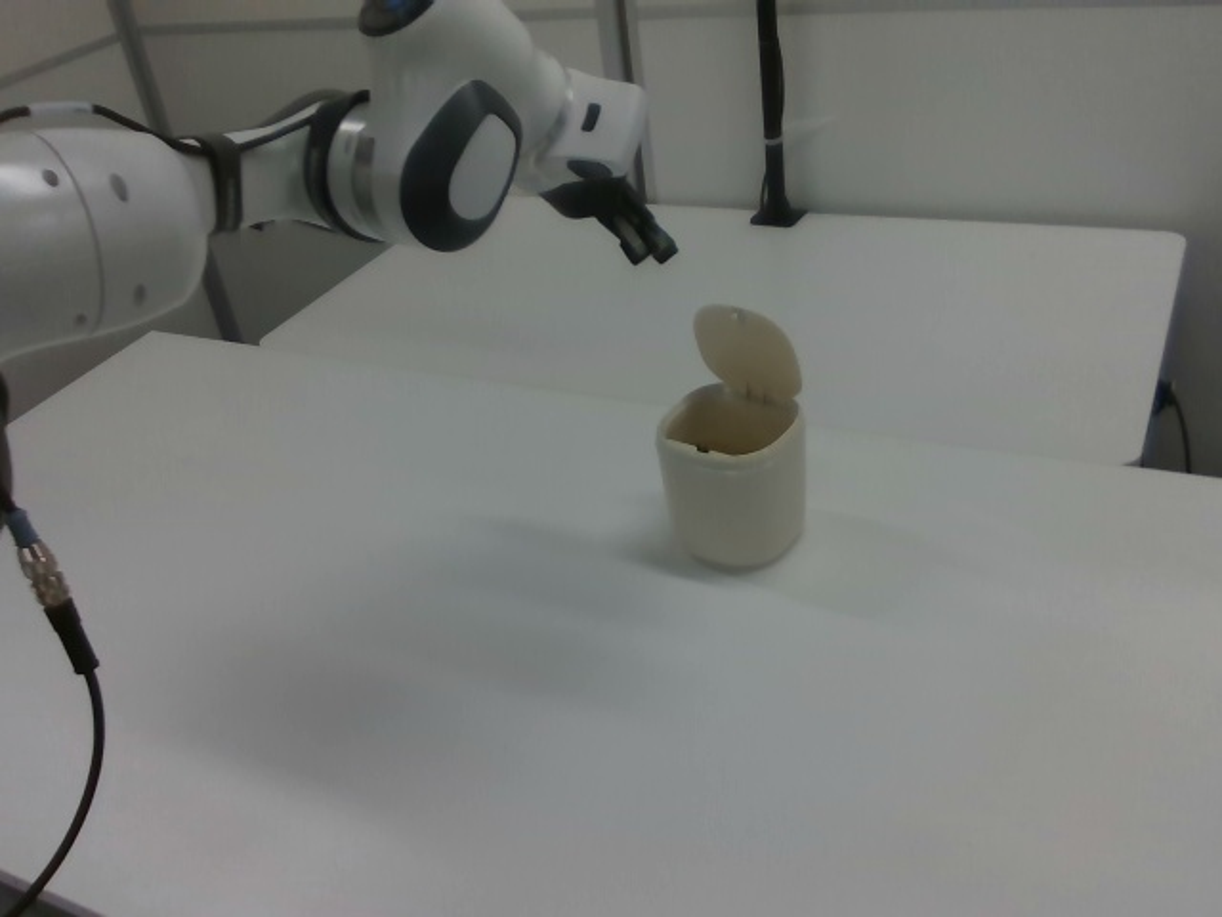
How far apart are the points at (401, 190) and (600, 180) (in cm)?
19.4
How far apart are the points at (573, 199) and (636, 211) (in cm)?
7.8
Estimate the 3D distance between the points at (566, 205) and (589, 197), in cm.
1.9
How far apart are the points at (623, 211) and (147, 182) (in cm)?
41.0
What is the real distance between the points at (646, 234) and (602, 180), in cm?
6.8
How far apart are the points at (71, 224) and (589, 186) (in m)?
0.41
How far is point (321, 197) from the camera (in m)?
0.80
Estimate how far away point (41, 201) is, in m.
0.56
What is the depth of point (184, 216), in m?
0.61
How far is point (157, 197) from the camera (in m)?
0.60
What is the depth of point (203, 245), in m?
0.64
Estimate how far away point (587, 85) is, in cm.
83.7
